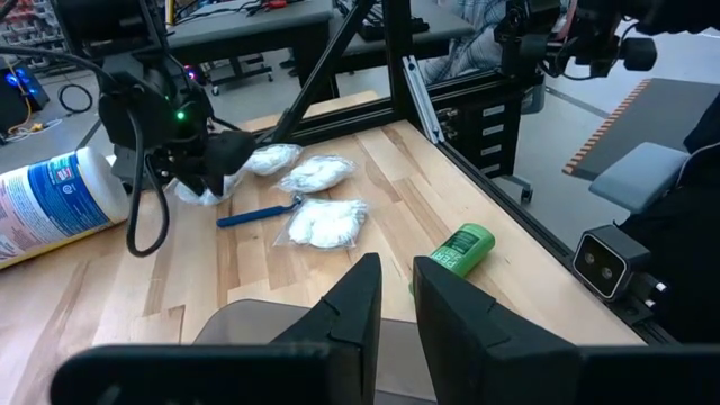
Between the surface at (386,106) and the surface at (528,335), the object deeper in the scene is the surface at (386,106).
The segment joining the surface at (246,88) and the surface at (501,321) has a length of 370.5 centimetres.
The camera sees the surface at (573,302) at a depth of 31.1 centimetres.
